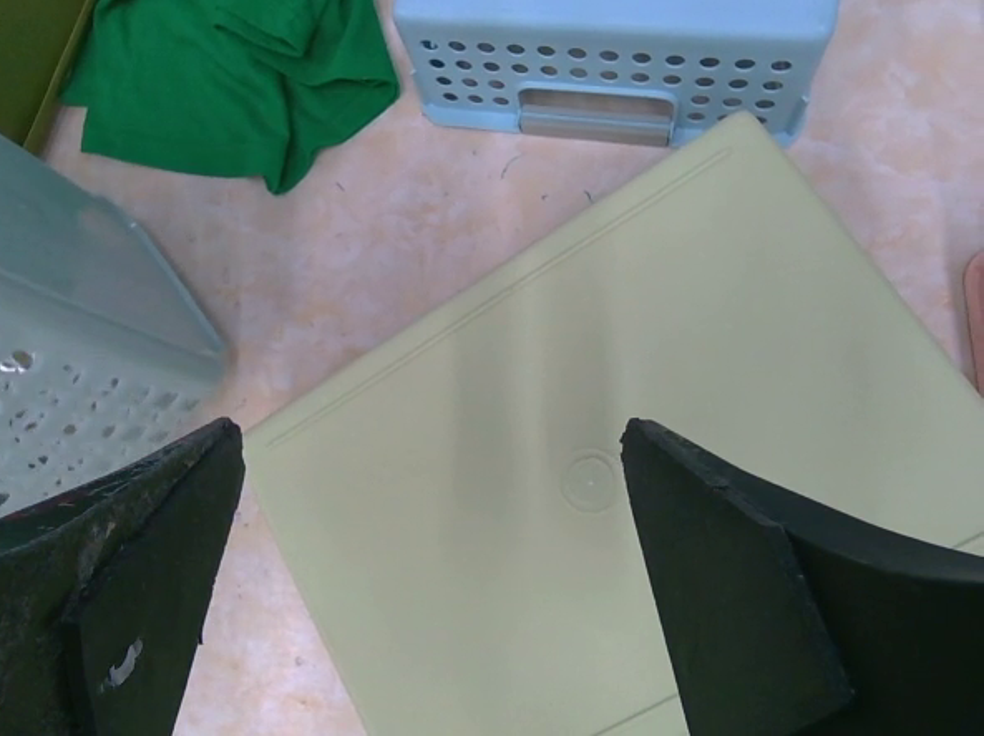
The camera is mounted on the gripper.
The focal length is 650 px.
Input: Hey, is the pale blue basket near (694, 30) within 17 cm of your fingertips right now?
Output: no
